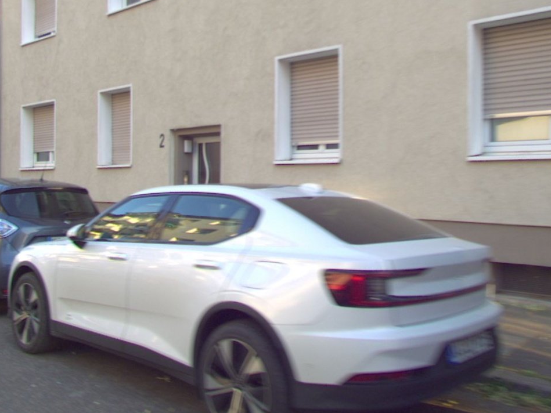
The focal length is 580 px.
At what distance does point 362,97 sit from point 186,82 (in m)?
3.74

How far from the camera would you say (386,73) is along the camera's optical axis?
24.3ft

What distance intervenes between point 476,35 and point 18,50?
12051mm

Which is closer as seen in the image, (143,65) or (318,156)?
(318,156)

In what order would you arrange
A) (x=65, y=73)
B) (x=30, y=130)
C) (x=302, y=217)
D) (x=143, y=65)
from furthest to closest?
(x=30, y=130) > (x=65, y=73) > (x=143, y=65) > (x=302, y=217)

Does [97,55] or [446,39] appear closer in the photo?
[446,39]

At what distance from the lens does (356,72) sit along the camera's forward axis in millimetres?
7714

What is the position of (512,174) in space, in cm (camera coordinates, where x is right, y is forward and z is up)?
(266, 640, 34)

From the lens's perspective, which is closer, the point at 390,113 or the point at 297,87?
the point at 390,113

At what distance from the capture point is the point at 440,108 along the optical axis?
6928 mm

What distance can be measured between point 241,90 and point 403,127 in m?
3.00

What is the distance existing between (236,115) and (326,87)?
170 cm

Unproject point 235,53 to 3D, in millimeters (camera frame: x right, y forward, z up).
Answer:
(-639, 9292, 2420)

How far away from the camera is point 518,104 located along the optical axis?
6.57 meters

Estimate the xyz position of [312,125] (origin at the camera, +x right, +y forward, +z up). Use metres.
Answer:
(0.56, 8.66, 1.20)

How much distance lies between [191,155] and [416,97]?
498 centimetres

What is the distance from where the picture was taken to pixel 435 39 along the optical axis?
6.92 metres

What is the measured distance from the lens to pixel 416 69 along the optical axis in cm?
713

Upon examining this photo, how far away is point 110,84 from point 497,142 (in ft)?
26.3

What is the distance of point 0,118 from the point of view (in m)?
15.5

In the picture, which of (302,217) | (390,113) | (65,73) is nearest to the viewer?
(302,217)

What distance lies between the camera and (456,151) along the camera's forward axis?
6.80 meters

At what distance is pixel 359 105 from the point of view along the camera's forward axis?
7.70m
